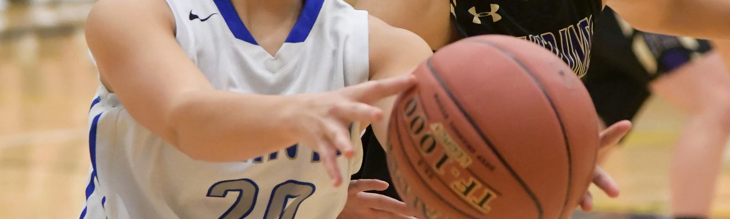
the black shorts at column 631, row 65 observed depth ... 2244 mm
